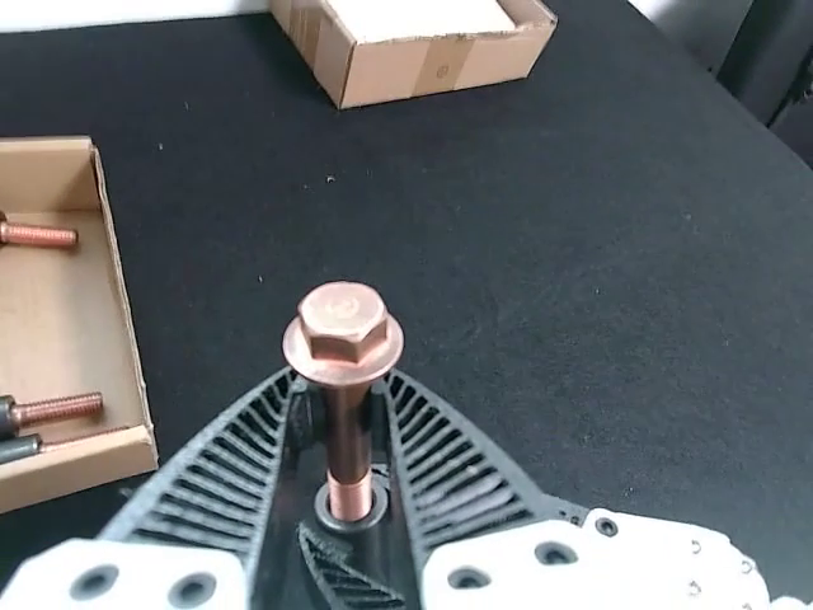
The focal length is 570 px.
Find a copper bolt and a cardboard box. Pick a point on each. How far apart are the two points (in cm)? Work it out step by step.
Copper bolt: pixel (343, 342), depth ≈ 10.3 cm
Cardboard box: pixel (66, 320), depth ≈ 26.8 cm
Offset in the image plane ≈ 14.7 cm
Depth offset = 26.8 - 10.3 = 16.5 cm
Distance = sqrt(offset in the image plane^2 + depth offset^2) = sqrt(14.7^2 + 16.5^2) = 22.1 cm
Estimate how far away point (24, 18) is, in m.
0.354
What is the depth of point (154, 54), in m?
0.380
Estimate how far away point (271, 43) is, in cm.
41.8
